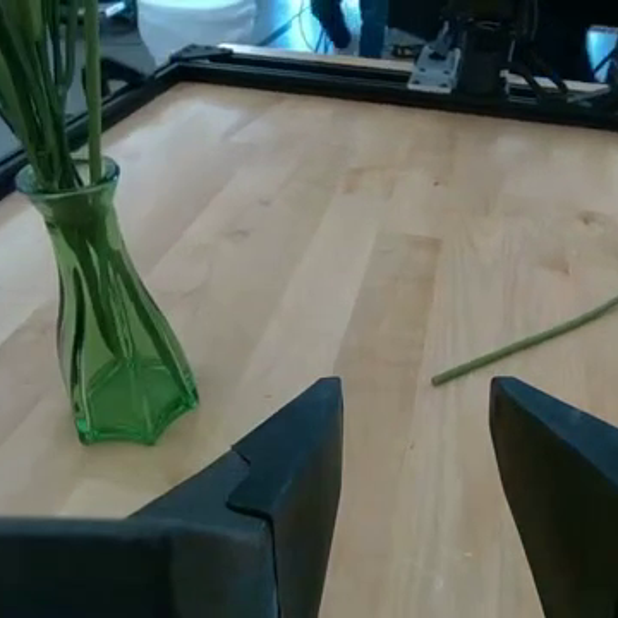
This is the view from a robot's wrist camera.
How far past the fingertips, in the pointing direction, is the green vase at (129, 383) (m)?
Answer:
~0.134 m.
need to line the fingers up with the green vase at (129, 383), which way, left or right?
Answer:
Left.
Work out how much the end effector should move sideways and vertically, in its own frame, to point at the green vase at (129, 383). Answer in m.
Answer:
Left: 0.120 m; down: 0.062 m.
